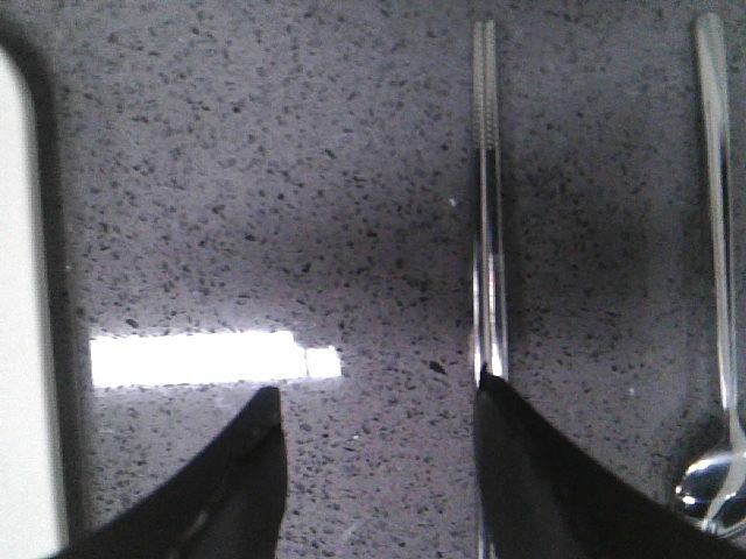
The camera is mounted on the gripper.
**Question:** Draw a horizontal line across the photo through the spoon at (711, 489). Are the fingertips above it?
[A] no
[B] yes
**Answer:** [B]

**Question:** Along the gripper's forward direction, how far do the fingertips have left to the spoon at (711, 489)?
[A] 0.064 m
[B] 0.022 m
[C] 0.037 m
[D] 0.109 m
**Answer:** [A]

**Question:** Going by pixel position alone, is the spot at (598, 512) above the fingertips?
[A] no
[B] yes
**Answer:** [A]

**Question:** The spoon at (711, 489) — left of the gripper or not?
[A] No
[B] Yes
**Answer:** [A]

